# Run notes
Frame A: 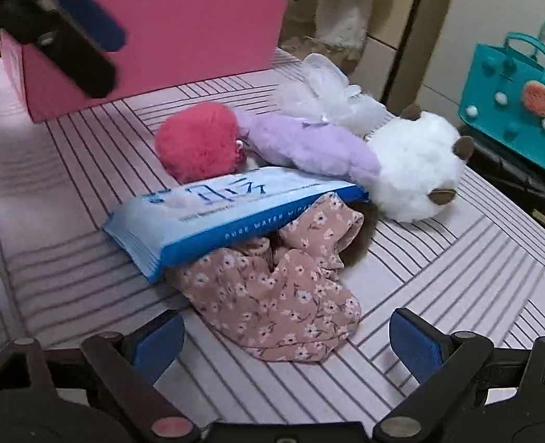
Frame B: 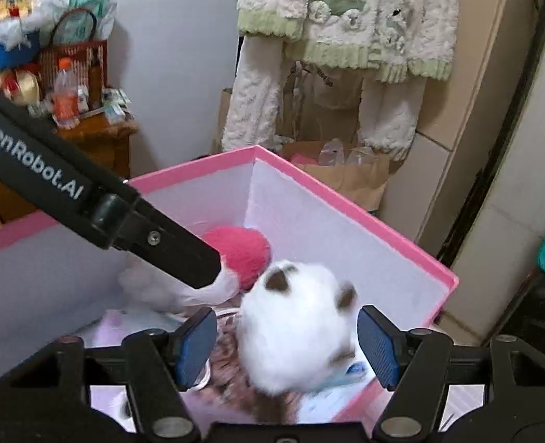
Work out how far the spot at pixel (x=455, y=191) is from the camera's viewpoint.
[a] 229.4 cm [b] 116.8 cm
b

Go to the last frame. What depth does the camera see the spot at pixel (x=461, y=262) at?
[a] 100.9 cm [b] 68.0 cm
a

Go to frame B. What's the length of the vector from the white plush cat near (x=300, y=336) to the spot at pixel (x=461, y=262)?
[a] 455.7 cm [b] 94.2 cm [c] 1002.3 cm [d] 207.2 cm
b

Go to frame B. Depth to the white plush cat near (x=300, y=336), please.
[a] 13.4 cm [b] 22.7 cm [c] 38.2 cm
b

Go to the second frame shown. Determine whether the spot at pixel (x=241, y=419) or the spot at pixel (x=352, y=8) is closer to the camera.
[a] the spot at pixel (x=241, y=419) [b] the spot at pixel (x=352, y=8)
a

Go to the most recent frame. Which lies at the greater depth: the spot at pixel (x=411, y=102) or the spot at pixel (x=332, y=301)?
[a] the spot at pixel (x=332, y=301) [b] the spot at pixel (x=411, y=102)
b

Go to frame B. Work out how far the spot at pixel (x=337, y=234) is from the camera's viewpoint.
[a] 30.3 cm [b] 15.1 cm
a

